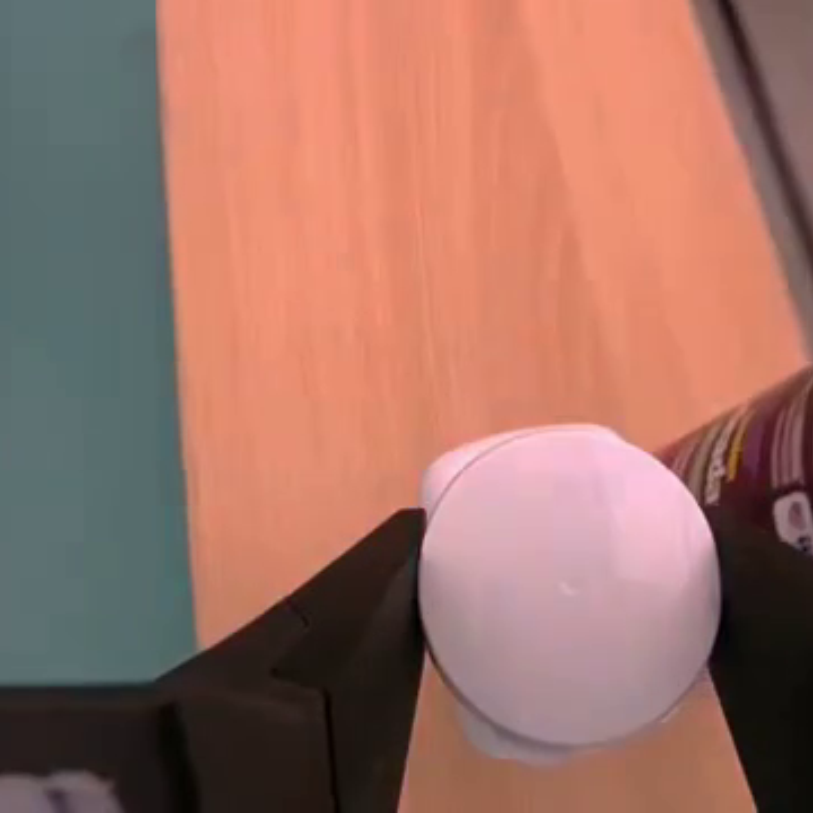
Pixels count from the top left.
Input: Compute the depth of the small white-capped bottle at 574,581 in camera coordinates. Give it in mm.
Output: around 89 mm
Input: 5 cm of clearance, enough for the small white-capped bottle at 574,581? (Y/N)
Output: Y
